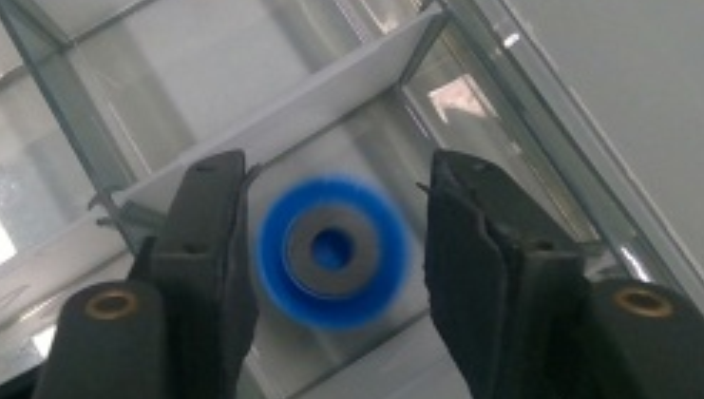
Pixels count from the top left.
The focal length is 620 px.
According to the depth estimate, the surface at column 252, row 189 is 14 centimeters from the camera.
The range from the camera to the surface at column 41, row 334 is 13 centimeters.
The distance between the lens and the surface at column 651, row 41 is 15 centimeters.
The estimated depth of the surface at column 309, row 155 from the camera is 14 centimeters.
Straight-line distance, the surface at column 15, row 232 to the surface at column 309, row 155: 7 centimeters.
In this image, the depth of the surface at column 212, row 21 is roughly 14 centimeters.
